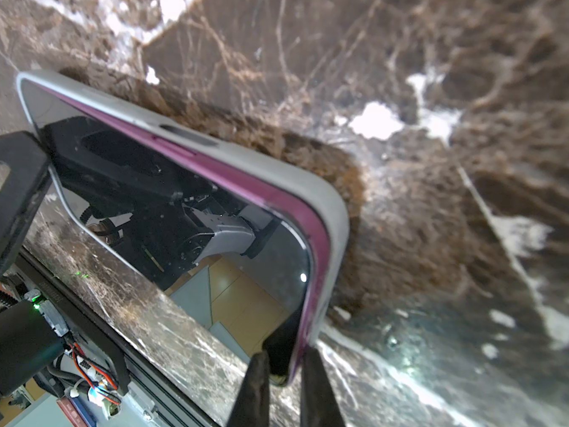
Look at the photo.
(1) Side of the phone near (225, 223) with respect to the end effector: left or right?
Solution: left
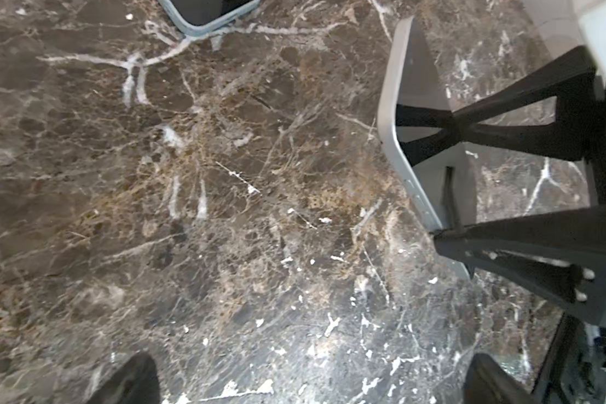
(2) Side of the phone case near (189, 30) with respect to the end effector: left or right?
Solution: left
